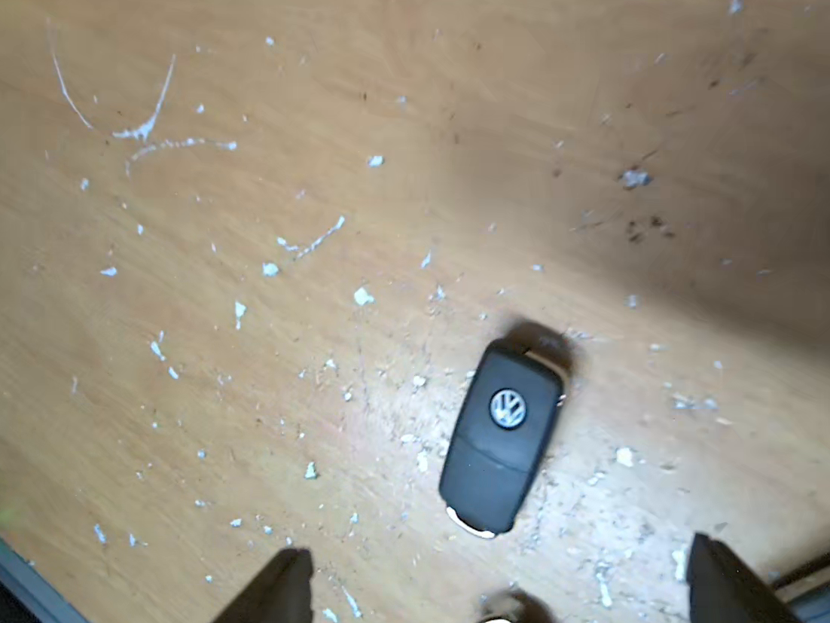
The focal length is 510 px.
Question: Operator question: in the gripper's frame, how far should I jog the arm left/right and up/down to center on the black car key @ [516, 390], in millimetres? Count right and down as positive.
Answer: 9, 21

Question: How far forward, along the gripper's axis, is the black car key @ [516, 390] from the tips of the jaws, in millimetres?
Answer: 79

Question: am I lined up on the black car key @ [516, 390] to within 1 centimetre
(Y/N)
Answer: N

